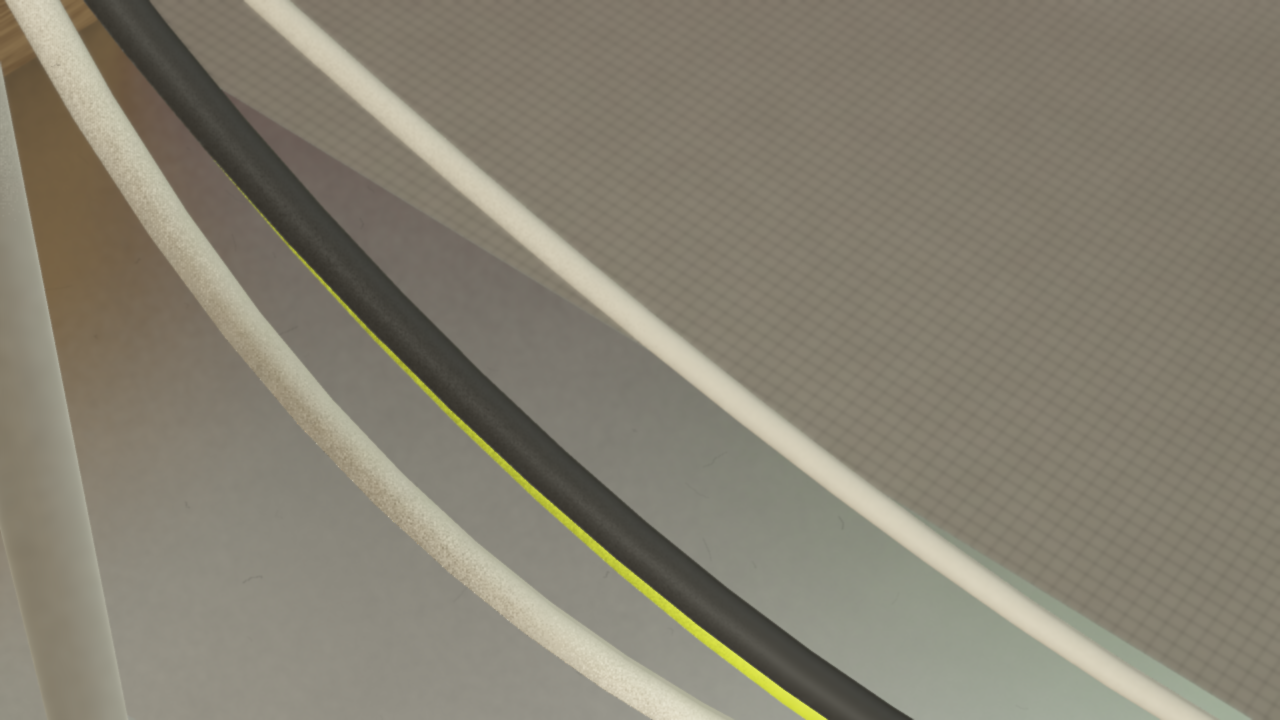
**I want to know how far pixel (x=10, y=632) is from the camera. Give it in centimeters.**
~62.9 cm

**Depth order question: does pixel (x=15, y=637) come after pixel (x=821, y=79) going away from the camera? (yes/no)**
no

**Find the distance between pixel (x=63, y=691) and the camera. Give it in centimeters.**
~47.3 cm

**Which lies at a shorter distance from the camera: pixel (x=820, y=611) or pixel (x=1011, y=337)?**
pixel (x=820, y=611)

